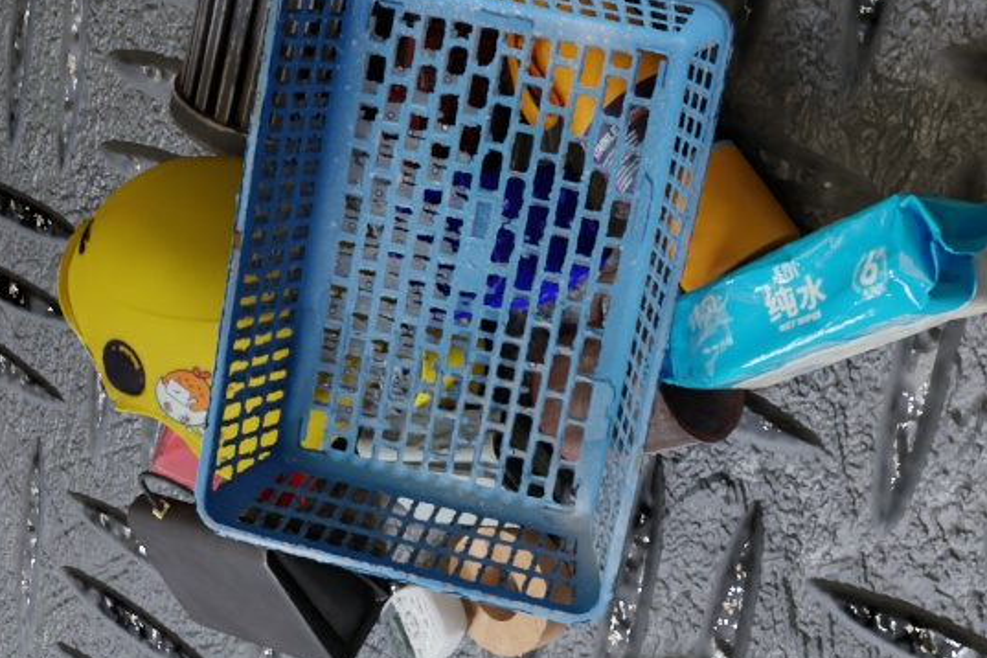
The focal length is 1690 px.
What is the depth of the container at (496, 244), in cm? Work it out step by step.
Edge pixels: (412, 234), (602, 234)
True size ~ 12.5 cm
Apparent size = 602 - 412 = 190 px
Distance from the camera = focal length * true size / apparent size = 1690 * 12.5 / 190 = 111.2 cm
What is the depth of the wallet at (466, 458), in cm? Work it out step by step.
Edge pixels: (331, 439), (573, 501)
True size ~ 17.4 cm
Apparent size = sqrt((573 - 331)**2 + (501 - 439)**2) = 250 px
Distance from the camera = focal length * true size / apparent size = 1690 * 17.4 / 250 = 117.6 cm
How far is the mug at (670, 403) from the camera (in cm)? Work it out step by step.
Edge pixels: (576, 381), (733, 430)
True size ~ 10.4 cm
Apparent size = sqrt((733 - 576)**2 + (430 - 381)**2) = 164 px
Distance from the camera = focal length * true size / apparent size = 1690 * 10.4 / 164 = 107.2 cm
